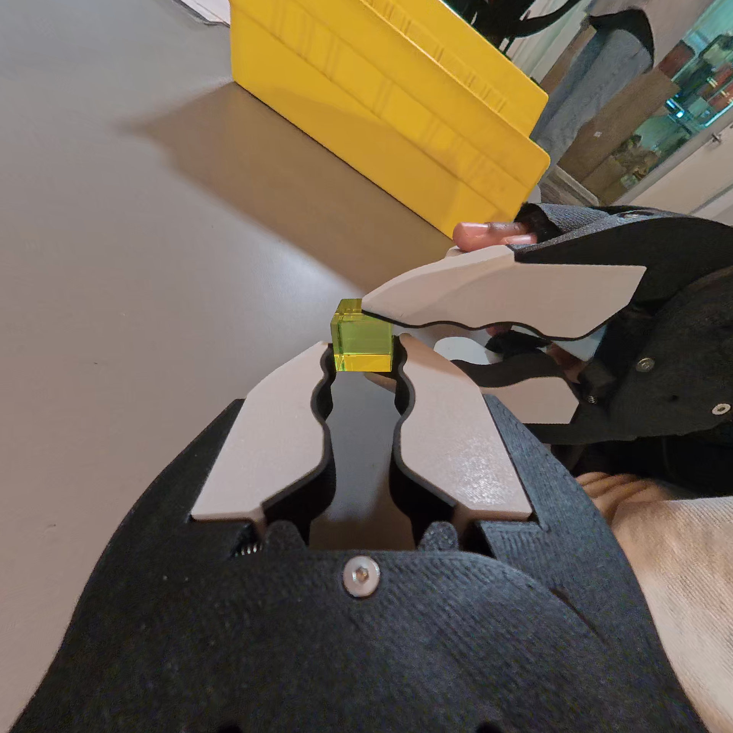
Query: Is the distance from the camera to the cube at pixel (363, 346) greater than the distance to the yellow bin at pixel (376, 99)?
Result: No.
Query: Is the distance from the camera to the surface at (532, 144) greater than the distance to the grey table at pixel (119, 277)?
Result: Yes.
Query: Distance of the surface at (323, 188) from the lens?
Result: It's roughly 26.8 cm from the lens.
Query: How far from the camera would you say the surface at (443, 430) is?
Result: Maybe 8.2 cm.
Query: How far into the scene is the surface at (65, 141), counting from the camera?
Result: Its depth is about 18.1 cm.
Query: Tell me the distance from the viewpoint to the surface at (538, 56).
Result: It's roughly 413.1 cm from the lens.
